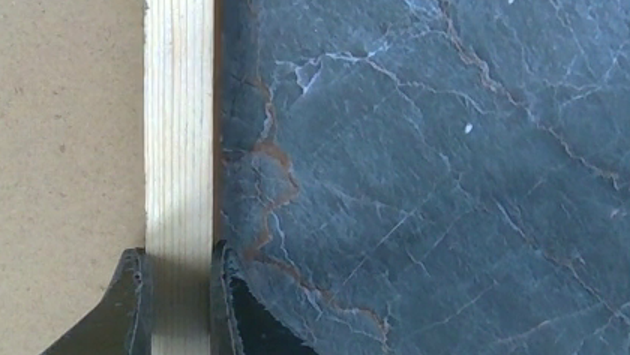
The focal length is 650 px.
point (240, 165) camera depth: 15.6 cm
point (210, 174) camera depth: 13.9 cm
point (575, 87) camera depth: 15.8 cm
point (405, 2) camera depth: 15.2 cm
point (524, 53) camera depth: 15.6 cm
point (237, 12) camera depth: 14.9 cm
